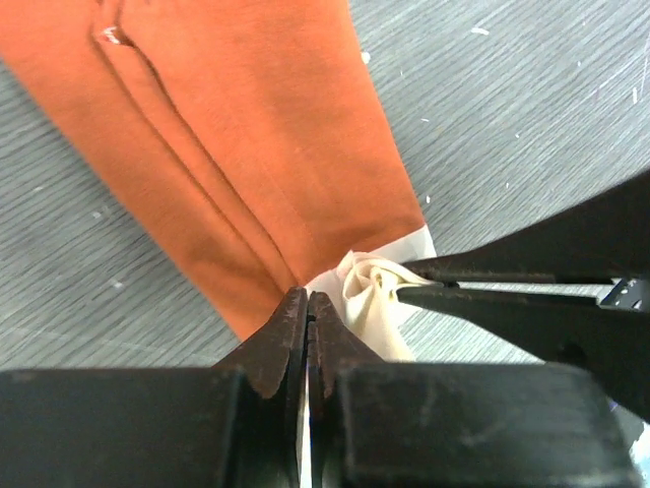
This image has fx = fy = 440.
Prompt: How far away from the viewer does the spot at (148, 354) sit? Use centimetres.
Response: The spot at (148, 354) sits 14.4 cm from the camera.

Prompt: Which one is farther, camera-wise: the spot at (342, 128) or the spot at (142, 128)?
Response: Looking at the spot at (342, 128) and the spot at (142, 128), the one further back is the spot at (342, 128).

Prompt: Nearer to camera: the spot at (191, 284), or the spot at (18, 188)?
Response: In the depth comparison of the spot at (191, 284) and the spot at (18, 188), the closer one is the spot at (18, 188).

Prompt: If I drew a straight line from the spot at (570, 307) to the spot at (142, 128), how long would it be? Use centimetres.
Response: The estimated distance from the spot at (142, 128) to the spot at (570, 307) is 12.5 cm.

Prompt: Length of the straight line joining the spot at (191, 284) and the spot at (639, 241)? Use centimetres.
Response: Between the spot at (191, 284) and the spot at (639, 241), the distance is 12.3 cm.

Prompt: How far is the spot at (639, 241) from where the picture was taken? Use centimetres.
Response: The spot at (639, 241) lies at roughly 8.3 cm from the camera.

